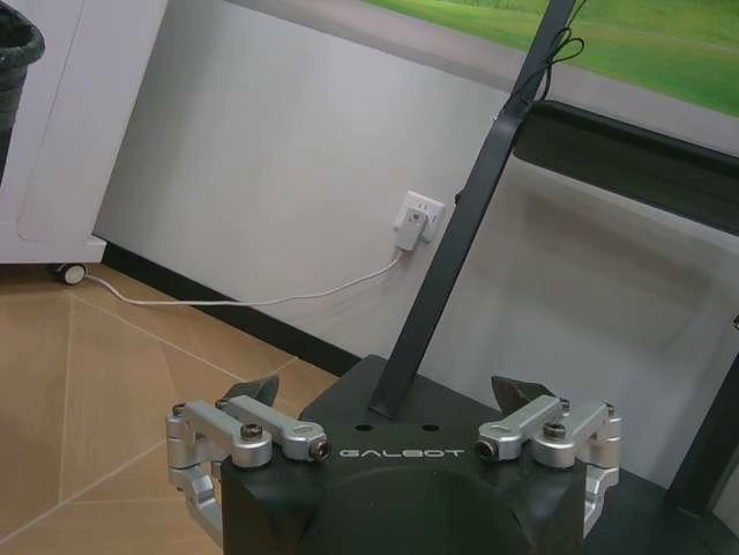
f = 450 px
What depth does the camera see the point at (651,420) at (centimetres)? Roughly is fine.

89 cm

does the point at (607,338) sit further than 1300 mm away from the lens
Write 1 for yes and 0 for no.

0

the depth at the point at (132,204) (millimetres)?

1105 mm

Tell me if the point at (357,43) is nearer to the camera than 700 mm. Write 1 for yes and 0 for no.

0

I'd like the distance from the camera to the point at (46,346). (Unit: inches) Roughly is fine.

26 in

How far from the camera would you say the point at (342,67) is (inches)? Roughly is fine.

38 in

